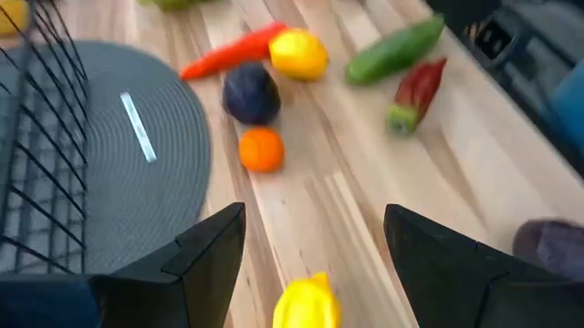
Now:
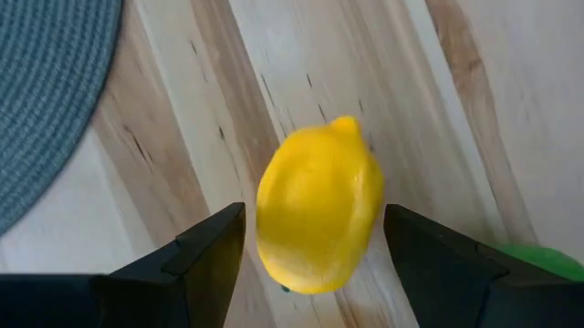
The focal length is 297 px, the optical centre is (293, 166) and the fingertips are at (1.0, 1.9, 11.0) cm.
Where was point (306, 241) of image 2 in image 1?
out of view
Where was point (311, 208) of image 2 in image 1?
[301, 326]
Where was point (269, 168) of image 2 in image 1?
[277, 305]
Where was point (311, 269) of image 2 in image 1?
out of view
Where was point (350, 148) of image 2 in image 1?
[323, 289]
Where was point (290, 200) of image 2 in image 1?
[289, 323]
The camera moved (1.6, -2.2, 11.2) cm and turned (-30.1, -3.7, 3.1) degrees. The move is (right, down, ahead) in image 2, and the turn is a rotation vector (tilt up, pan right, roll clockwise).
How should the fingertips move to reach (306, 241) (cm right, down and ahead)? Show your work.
Match in image 1: out of view, so can't triangulate
Depth ~ 10.4 cm
Right of the camera = (x - centre x) * depth / focal length = (306 - 293) * 10.4 / 297 = 0.5 cm
Down from the camera = (y - centre y) * depth / focal length = (241 - 166) * 10.4 / 297 = 2.6 cm
Offset = (right, down, depth) - fingertips = (0.5, 2.6, 10.4) - (1.0, 1.9, 11.0) = (-0.5, 0.7, -0.6) cm
Between the fingers? yes
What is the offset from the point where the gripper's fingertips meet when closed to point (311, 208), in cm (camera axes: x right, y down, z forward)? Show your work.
Match in image 1: (301, 326)
Lens distortion: small
With the camera's turn undone = (301, 326) rotated by (30.1, 3.7, -3.1) degrees = (322, 156)
Parallax in y = 156 - 208 = -52 px
Pixels from centre = 156 - 166 = -10 px
Depth = (focal length * move down - pixels from centre * move ahead) / parallax = (297 * (-2.2) - (-10) * 11.2) / (-52) = (-653.4 - (-112)) / (-52) = -541.4 / (-52) = 10.4 cm
Right of the camera = (x - centre x) * depth / focal length = (311 - 293) * 10.4 / 297 = 0.6 cm
Down from the camera = (y - centre y) * depth / focal length = (208 - 166) * 10.4 / 297 = 1.5 cm
Offset = (right, down, depth) - fingertips = (0.6, 1.5, 10.4) - (1.0, 1.9, 11.0) = (-0.4, -0.4, -0.6) cm
Between the fingers? yes
